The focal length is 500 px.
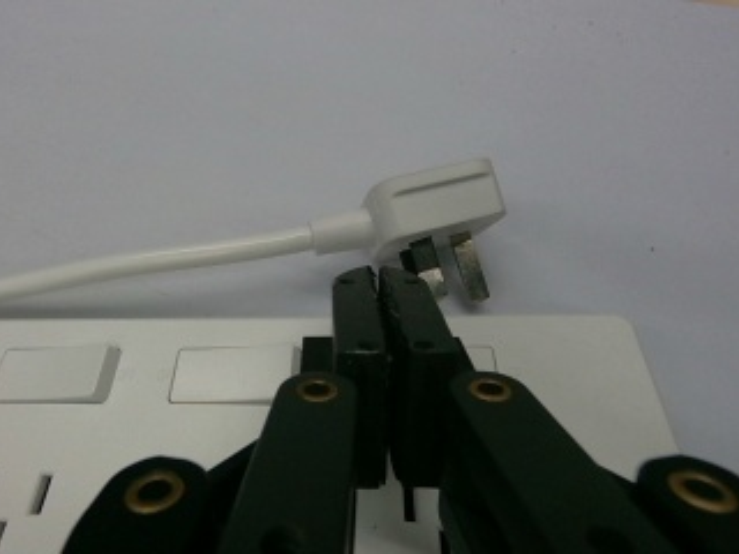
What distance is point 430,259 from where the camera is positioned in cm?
14.0

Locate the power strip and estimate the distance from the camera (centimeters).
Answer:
(75,425), 10.6 centimeters

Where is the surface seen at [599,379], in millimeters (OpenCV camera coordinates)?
(50, 23, 114)

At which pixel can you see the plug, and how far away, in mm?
(437, 201), 132 mm

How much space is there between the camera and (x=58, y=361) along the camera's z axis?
113 millimetres

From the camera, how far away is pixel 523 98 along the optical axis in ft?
0.687

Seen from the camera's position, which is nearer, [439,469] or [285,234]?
[439,469]

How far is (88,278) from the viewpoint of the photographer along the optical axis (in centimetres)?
13.7

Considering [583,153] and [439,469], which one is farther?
[583,153]

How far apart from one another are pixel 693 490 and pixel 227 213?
15.2 cm

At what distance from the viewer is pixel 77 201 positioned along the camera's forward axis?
0.178 m

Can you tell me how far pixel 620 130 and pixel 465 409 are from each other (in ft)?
0.559

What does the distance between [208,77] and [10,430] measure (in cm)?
17.1

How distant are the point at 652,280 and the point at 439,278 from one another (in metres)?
0.068

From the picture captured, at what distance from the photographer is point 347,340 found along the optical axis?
3.15 inches

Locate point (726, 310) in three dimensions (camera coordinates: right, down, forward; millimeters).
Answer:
(103, 10, 152)

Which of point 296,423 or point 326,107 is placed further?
point 326,107

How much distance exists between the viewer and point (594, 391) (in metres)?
0.112

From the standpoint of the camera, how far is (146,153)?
193mm
